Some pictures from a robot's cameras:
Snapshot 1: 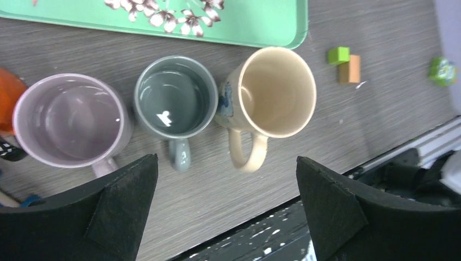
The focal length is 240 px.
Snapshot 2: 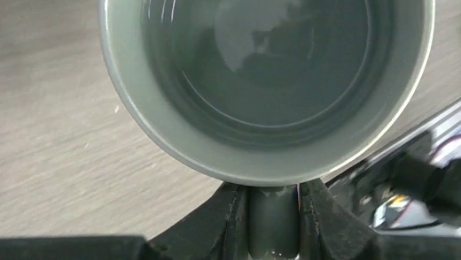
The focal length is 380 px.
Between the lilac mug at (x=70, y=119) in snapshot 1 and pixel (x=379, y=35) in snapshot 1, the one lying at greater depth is pixel (x=379, y=35) in snapshot 1.
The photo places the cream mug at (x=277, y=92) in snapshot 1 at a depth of 30.6 cm.
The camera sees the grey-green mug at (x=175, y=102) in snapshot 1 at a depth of 33.5 cm.
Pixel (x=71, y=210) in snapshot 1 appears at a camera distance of 6.8 cm.
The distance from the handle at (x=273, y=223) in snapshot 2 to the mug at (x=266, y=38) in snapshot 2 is 7.3 cm.
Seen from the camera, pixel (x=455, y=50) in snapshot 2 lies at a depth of 58.2 cm.
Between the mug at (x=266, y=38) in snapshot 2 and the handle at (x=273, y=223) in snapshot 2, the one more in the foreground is the handle.
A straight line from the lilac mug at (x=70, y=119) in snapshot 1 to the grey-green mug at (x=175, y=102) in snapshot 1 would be 13.1 cm long.
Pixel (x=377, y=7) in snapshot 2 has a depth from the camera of 12.7 cm.
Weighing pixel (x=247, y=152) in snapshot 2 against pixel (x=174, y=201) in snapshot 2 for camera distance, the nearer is pixel (x=247, y=152) in snapshot 2.
